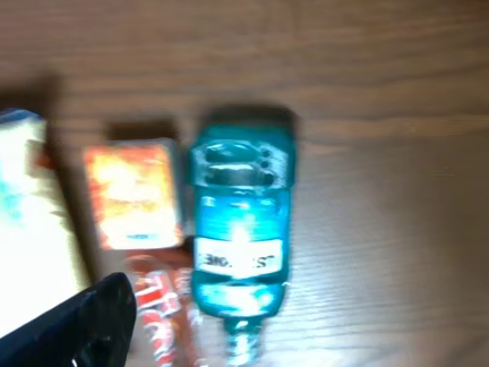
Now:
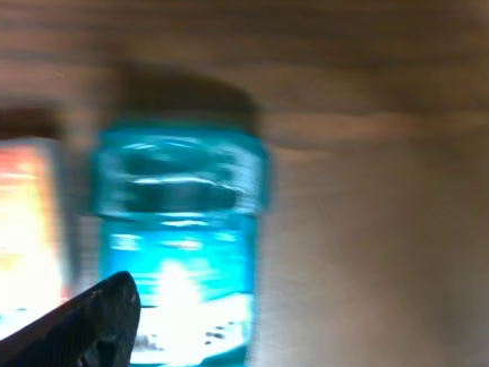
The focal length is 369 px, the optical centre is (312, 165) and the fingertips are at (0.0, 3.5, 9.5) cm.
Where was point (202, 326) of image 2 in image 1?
[252, 256]
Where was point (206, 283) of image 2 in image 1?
[254, 230]
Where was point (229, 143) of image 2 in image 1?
[268, 144]
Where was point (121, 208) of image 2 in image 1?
[206, 182]
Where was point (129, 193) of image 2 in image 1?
[210, 173]
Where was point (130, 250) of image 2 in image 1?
[213, 207]
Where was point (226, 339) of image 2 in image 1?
[267, 266]
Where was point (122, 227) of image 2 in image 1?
[208, 192]
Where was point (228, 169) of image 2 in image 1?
[267, 161]
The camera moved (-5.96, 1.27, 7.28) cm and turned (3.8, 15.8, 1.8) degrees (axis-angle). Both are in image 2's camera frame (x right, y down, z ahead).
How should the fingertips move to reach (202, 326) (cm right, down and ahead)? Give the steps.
In image 1: (252, 256)
Lens distortion: small
With the camera's turn undone = (252, 256) rotated by (-3.8, -15.8, -1.8) degrees = (141, 296)
Shift in x = 141 - 202 = -61 px
Pixels from centre = 141 - 312 = -171 px
Depth = (focal length * move right - pixels from centre * move ahead) / shift = (369 * (-5.96) - (-171) * 7.28) / (-61) = (-2199.24 - (-1244.88)) / (-61) = -954.36 / (-61) = 15.6 cm
Right of the camera = (x - centre x) * depth / focal length = (202 - 312) * 15.6 / 369 = -4.7 cm
Down from the camera = (y - centre y) * depth / focal length = (326 - 165) * 15.6 / 369 = 6.8 cm
Offset = (right, down, depth) - fingertips = (-4.7, 6.8, 15.6) - (0.0, 3.5, 9.5) = (-4.7, 3.3, 6.1) cm
Between the fingers? no
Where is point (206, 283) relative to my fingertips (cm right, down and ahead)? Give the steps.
In image 1: (254, 230)
Lens distortion: small
With the camera's turn undone = (254, 230) rotated by (-3.8, -15.8, -1.8) degrees = (143, 266)
Shift in x = 143 - 206 = -63 px
Pixels from centre = 143 - 312 = -169 px
Depth = (focal length * move right - pixels from centre * move ahead) / shift = (369 * (-5.96) - (-169) * 7.28) / (-63) = (-2199.24 - (-1230.32)) / (-63) = -968.92 / (-63) = 15.4 cm
Right of the camera = (x - centre x) * depth / focal length = (206 - 312) * 15.4 / 369 = -4.4 cm
Down from the camera = (y - centre y) * depth / focal length = (283 - 165) * 15.4 / 369 = 4.9 cm
Offset = (right, down, depth) - fingertips = (-4.4, 4.9, 15.4) - (0.0, 3.5, 9.5) = (-4.4, 1.4, 5.9) cm
Between the fingers? no
